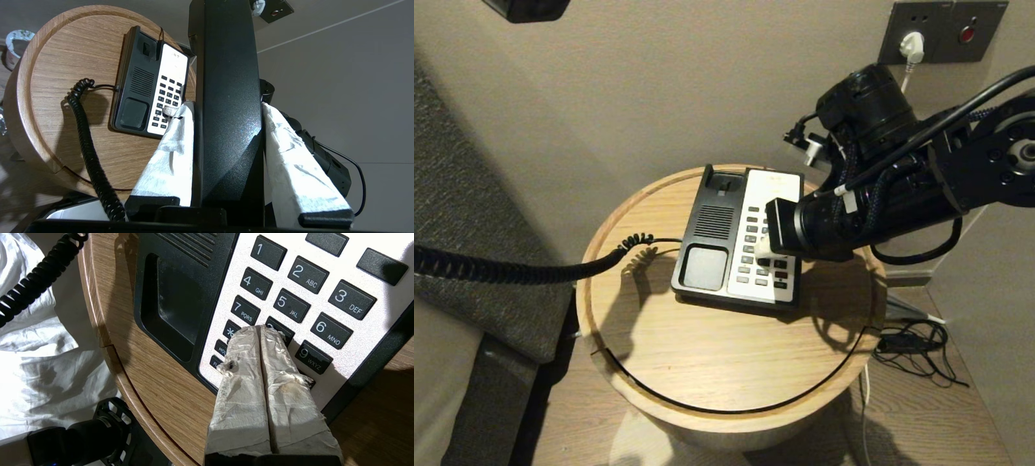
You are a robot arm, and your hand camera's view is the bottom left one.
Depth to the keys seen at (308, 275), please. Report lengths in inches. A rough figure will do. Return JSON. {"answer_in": 4}
